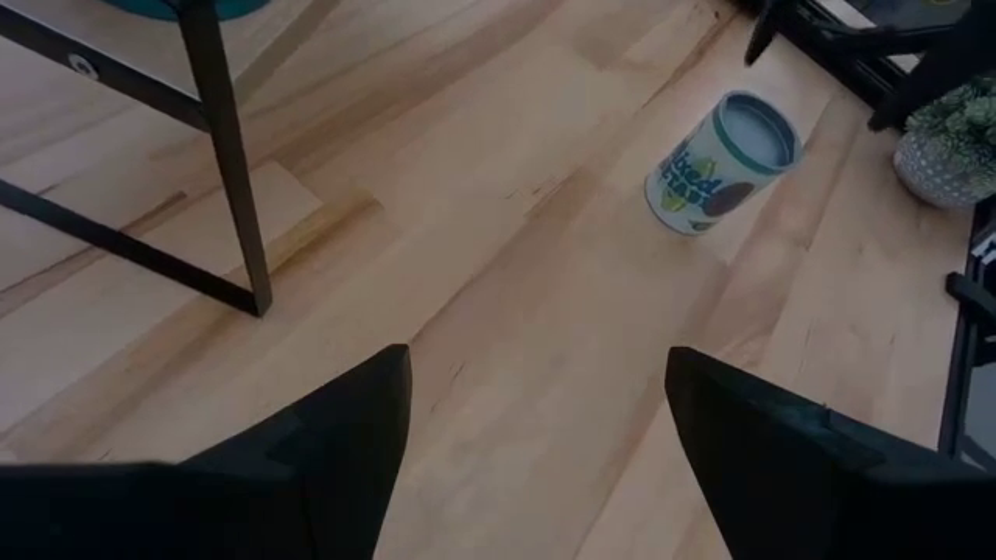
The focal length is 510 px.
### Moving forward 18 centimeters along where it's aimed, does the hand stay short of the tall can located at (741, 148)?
Yes.

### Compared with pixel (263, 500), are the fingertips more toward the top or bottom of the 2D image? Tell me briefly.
The fingertips are nearer the top of the 2D image than pixel (263, 500).

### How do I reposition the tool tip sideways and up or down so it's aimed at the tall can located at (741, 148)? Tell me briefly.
13.8 centimeters right and 2.9 centimeters up, then it's aligned.

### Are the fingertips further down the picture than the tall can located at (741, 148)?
Yes.

